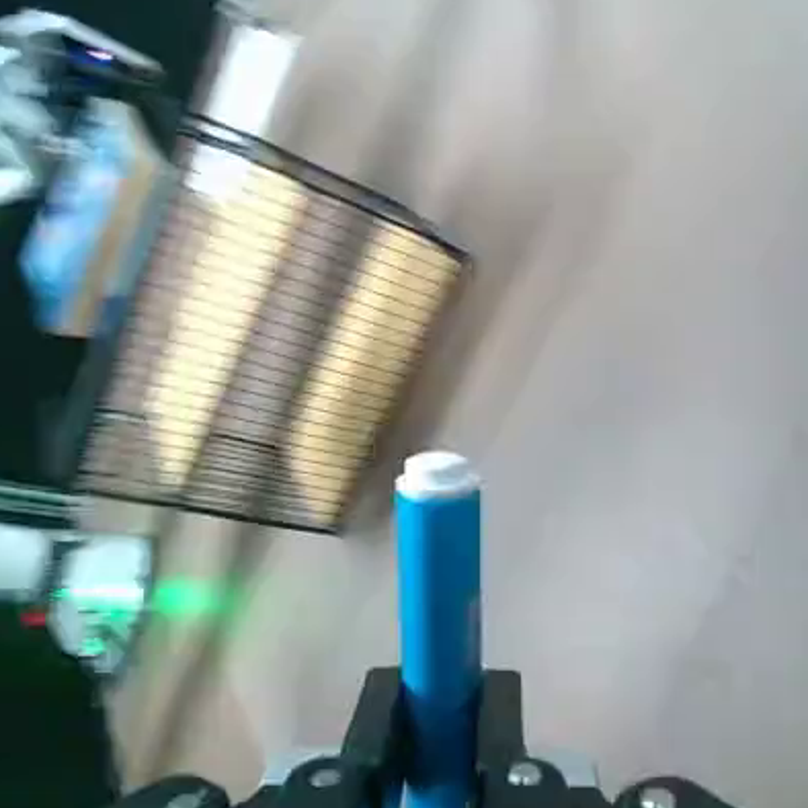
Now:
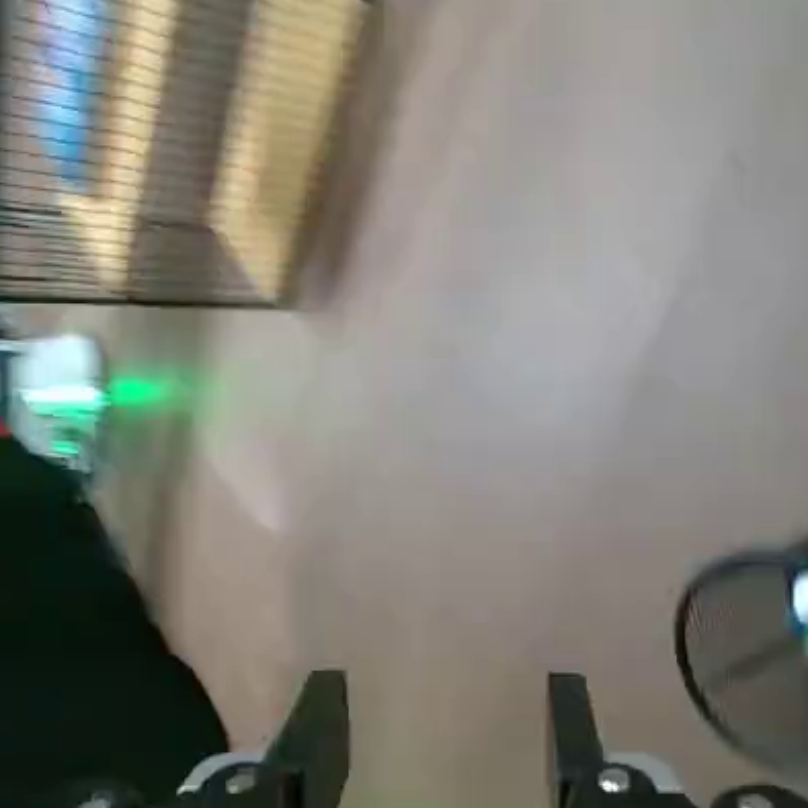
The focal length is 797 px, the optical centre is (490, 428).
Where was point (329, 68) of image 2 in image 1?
[415, 317]
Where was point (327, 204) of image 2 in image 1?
[392, 438]
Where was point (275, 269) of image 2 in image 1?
[333, 495]
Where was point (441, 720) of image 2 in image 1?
out of view
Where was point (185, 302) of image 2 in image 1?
[243, 516]
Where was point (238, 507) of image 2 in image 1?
[248, 738]
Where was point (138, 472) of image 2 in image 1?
[158, 683]
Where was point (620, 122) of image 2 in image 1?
[684, 389]
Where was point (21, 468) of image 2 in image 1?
[46, 662]
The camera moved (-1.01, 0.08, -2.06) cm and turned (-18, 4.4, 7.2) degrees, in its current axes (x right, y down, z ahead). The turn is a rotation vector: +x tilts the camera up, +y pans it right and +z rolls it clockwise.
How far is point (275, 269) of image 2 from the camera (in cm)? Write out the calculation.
In image 1: (333, 495)
Lens distortion: small
Without the rotation = (333, 495) rotated by (18, -4.4, -7.2) degrees = (258, 265)
Shift in x = 258 - 275 = -17 px
Pixels from centre = 258 - 490 = -232 px
Depth = (focal length × move right - pixels from centre × move ahead) / shift = (797 × (-1.01) - (-232) × (-2.06)) / (-17) = (-804.97 - 477.92) / (-17) = -1282.89 / (-17) = 75.5 cm
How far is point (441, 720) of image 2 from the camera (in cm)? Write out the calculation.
In image 1: out of view, so can't triangulate
Depth by eye ≈ 62.9 cm
